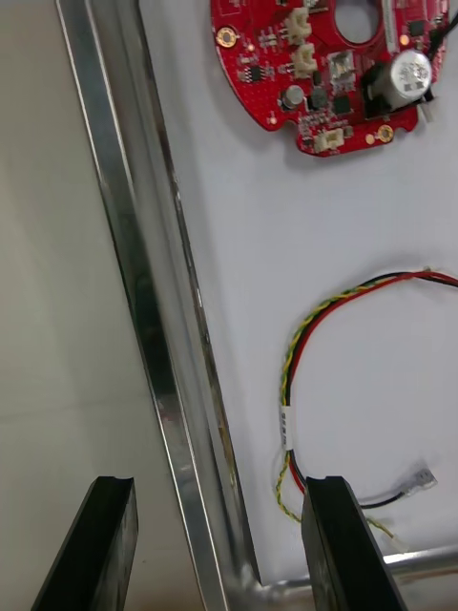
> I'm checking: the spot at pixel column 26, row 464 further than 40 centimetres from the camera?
No
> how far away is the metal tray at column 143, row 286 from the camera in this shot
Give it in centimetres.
13.2 centimetres
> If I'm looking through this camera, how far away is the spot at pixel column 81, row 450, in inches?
7.3 inches
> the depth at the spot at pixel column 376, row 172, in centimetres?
15.3 centimetres
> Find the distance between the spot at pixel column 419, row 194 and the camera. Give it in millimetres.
156 millimetres
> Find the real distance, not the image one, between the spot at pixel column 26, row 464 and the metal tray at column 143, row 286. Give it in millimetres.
123 millimetres
